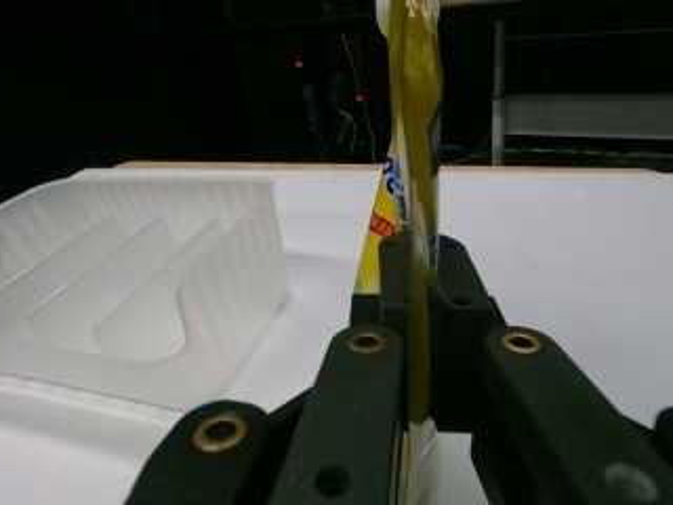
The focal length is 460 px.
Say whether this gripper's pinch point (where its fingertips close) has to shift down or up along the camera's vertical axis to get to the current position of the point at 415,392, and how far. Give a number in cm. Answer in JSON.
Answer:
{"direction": "down", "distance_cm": 1.9}

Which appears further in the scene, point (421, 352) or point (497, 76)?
point (497, 76)

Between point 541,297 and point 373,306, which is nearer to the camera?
point 373,306

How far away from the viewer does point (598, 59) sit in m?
1.602

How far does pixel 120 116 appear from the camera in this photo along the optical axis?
4.966 ft

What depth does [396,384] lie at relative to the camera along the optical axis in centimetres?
6.2

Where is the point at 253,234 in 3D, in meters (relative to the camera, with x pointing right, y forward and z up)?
(-0.053, 0.304, 0.012)

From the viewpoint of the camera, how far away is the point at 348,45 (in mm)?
1959

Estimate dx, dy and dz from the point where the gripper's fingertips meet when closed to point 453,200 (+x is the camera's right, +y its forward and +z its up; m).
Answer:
(0.098, 0.336, 0.058)

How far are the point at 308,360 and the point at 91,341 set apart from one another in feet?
0.504

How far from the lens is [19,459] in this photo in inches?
11.07

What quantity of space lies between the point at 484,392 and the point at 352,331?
0.081 feet

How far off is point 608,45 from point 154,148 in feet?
5.438

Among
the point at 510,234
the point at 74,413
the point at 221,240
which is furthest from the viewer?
the point at 510,234

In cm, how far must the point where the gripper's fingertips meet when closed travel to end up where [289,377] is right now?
20.3

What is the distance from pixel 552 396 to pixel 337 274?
1.056ft

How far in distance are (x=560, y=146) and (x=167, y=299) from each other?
198.1 centimetres

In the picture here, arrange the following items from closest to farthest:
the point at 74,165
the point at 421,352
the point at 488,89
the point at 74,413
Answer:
the point at 421,352
the point at 74,413
the point at 74,165
the point at 488,89

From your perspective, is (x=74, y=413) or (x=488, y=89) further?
(x=488, y=89)

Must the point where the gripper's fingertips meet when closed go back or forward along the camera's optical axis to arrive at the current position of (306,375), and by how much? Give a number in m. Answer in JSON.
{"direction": "forward", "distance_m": 0.181}

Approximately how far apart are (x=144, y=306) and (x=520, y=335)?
28.0cm

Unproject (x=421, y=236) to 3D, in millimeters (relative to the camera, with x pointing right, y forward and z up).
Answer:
(16, 83, 3)

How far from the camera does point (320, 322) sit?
13.06 inches

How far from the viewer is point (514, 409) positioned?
0.059 metres

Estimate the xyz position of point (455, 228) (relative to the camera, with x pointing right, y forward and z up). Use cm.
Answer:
(10.7, 40.4, 2.2)

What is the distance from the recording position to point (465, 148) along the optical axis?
6.806 feet

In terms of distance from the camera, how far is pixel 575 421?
52 millimetres
